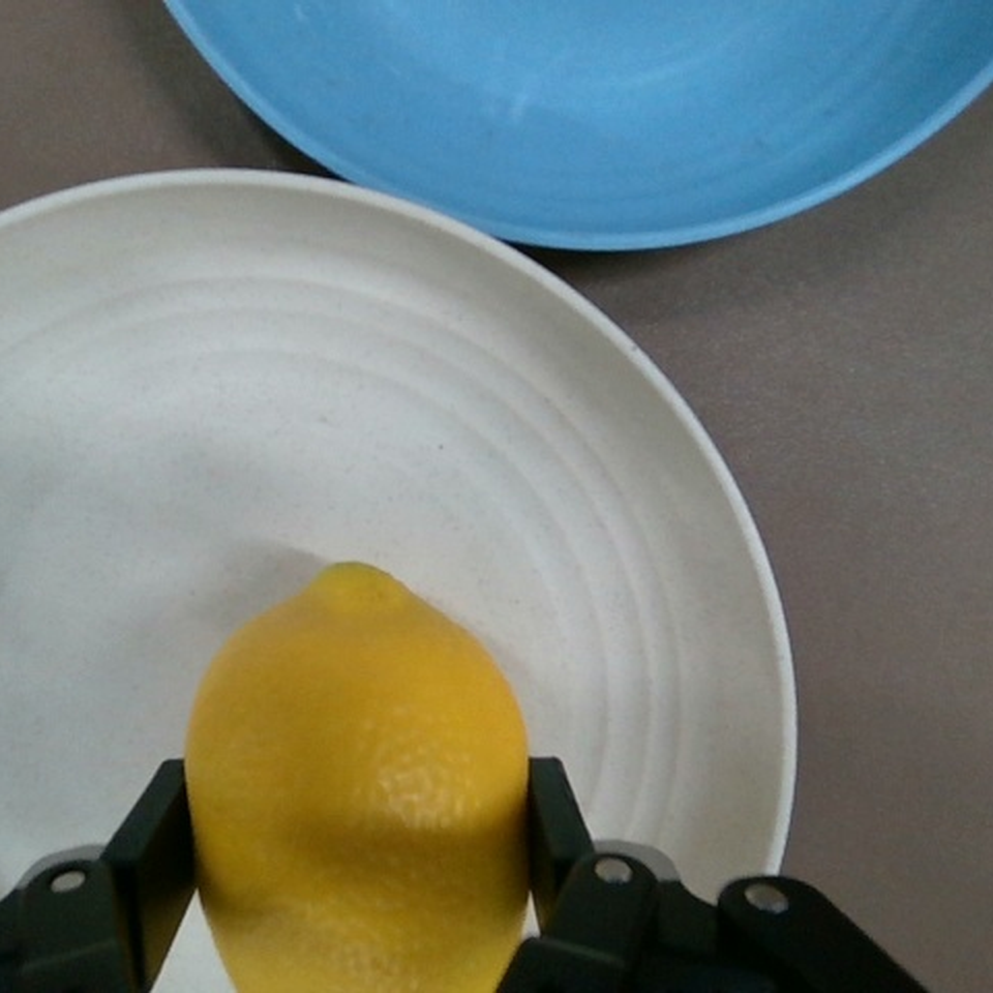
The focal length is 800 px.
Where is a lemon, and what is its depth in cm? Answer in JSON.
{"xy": [356, 749], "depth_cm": 12.4}
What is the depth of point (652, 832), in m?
0.171
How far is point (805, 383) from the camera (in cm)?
18.0
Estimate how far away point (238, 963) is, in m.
0.127
